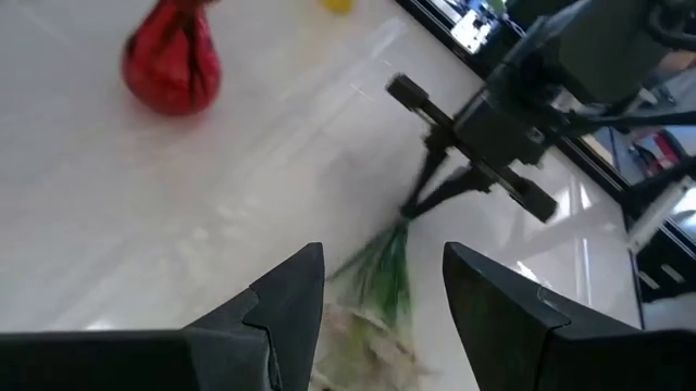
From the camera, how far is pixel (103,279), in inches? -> About 7.9 inches.
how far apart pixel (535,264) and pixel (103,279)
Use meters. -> Just about 0.433 meters.
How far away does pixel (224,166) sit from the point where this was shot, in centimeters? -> Depth: 27.8 centimeters.
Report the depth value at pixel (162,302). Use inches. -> That's 8.3 inches.
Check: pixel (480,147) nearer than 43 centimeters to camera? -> yep
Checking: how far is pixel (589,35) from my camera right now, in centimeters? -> Roughly 21.3 centimeters from the viewpoint.
